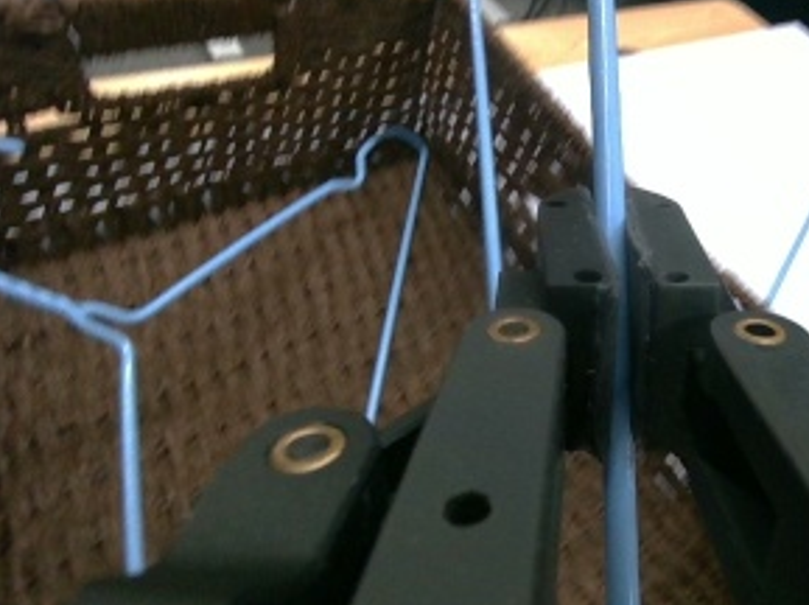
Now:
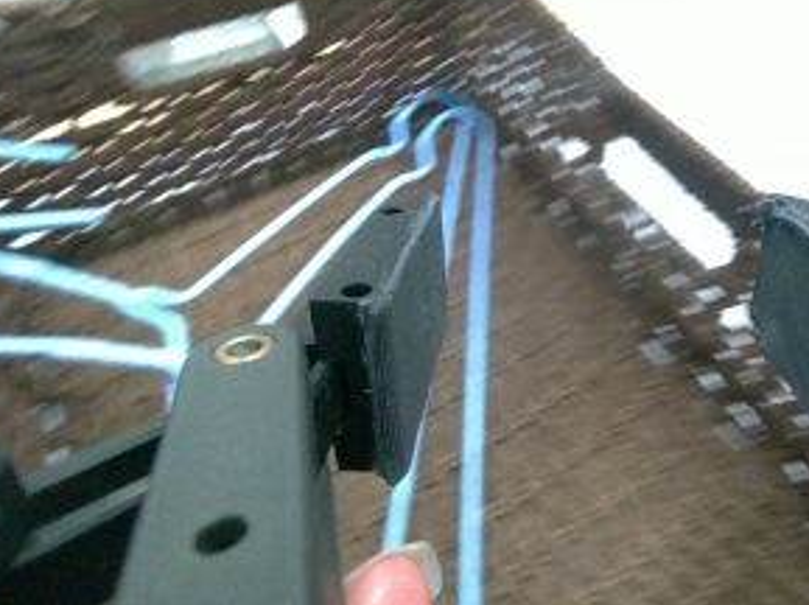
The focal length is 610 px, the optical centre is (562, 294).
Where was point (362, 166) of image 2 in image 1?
[318, 197]
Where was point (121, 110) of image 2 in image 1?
[69, 118]
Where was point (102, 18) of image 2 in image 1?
[69, 27]
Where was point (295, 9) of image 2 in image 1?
[268, 39]
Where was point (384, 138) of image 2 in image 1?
[342, 170]
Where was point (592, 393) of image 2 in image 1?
hidden
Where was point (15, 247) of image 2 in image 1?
out of view
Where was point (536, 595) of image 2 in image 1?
out of view
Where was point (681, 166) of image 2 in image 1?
hidden
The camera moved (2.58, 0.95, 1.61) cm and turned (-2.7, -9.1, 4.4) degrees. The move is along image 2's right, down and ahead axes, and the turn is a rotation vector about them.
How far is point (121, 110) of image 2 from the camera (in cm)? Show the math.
Same point in image 1: (69, 118)
Lens distortion: small
Corrected for the turn = (69, 118) rotated by (2.7, 9.1, -4.4) degrees = (196, 138)
Disparity in x = 196 - 121 = 75 px
Pixels from centre = 196 - 562 = -366 px
Depth = (focal length * move right - pixels from centre * move ahead) / disparity = (610 * 2.58 - (-366) * 1.61) / 75 = (1573.8 - (-589.26)) / 75 = 2163.06 / 75 = 28.8 cm
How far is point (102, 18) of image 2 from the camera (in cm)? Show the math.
Same point in image 1: (69, 27)
Lens distortion: small
Corrected for the turn = (69, 27) rotated by (2.7, 9.1, -4.4) degrees = (187, 55)
Disparity in x = 187 - 102 = 85 px
Pixels from centre = 187 - 562 = -375 px
Depth = (focal length * move right - pixels from centre * move ahead) / disparity = (610 * 2.58 - (-375) * 1.61) / 85 = (1573.8 - (-603.75)) / 85 = 2177.55 / 85 = 25.6 cm
